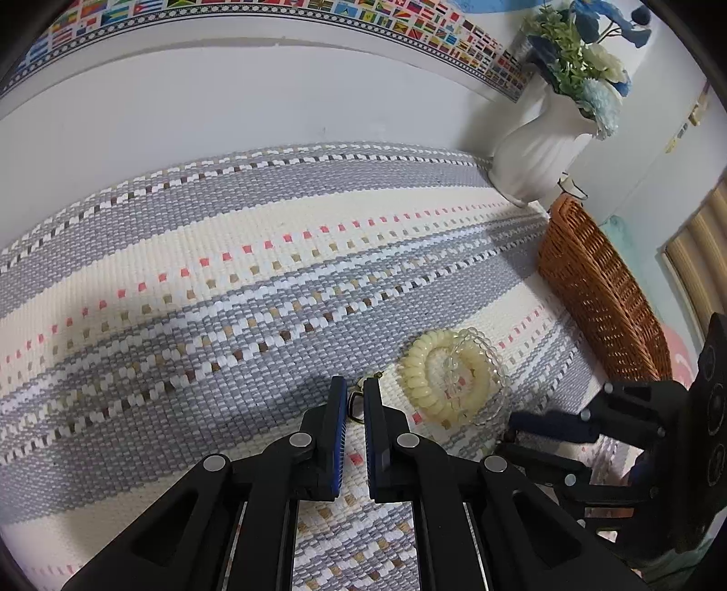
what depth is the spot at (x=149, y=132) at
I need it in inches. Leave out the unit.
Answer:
4.6
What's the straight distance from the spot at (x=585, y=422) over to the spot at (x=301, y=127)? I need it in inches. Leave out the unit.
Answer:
11.4
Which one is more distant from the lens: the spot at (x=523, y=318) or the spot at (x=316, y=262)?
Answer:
spot at (x=523, y=318)
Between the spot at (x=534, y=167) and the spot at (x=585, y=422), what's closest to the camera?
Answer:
spot at (x=585, y=422)
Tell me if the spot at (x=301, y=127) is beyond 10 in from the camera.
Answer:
No
